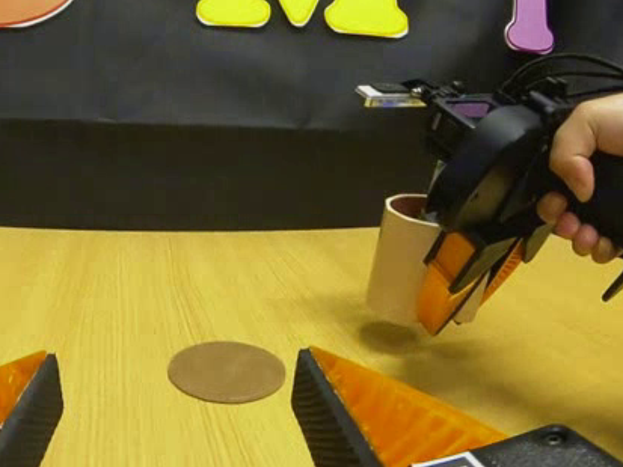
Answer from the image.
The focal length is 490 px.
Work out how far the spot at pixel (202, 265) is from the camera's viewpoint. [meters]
The spot at pixel (202, 265) sits about 0.553 meters away.
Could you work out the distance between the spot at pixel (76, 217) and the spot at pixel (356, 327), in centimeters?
approx 42.4 centimeters
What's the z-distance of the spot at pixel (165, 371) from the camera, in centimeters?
The depth is 33.7 centimeters.
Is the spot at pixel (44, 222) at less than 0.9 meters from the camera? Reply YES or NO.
YES.
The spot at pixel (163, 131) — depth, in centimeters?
That's 62.5 centimeters.
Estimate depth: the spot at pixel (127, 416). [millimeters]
Estimated at 277 millimeters.
